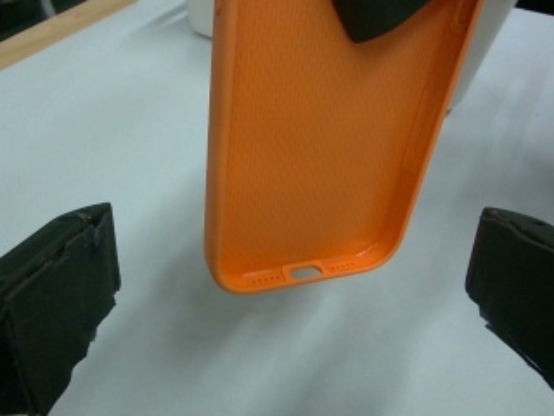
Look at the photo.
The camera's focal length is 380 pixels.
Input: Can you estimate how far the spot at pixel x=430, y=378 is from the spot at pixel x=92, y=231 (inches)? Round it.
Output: I get 7 in.
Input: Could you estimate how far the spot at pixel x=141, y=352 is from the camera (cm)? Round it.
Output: I'd estimate 18 cm.
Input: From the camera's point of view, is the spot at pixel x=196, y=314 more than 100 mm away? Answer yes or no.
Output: yes
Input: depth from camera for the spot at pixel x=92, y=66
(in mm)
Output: It's 342 mm away.
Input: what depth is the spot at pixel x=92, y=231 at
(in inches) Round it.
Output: Roughly 3 in from the viewpoint.
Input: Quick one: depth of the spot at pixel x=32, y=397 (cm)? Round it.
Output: Estimated at 6 cm.
